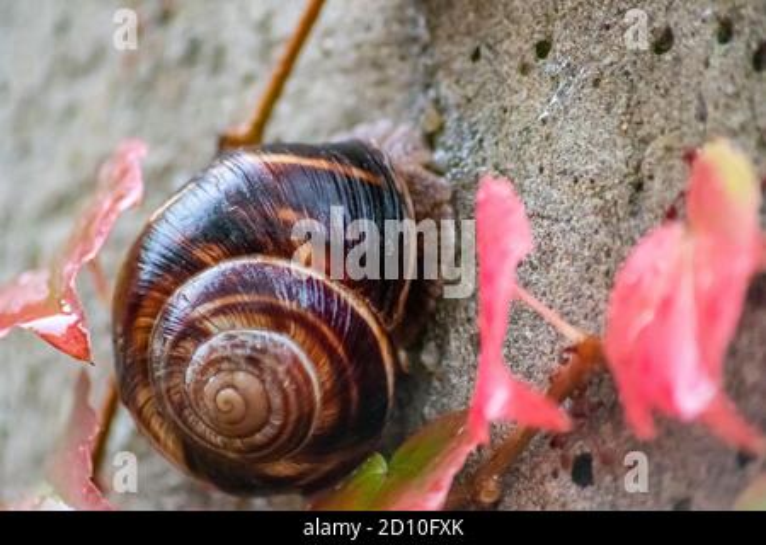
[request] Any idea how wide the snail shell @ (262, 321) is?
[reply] 3.3 centimeters
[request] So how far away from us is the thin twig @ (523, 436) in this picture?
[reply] 17.6 centimeters
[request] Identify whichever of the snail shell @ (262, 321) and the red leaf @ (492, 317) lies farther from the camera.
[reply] the snail shell
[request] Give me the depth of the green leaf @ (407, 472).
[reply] 17.3 centimeters
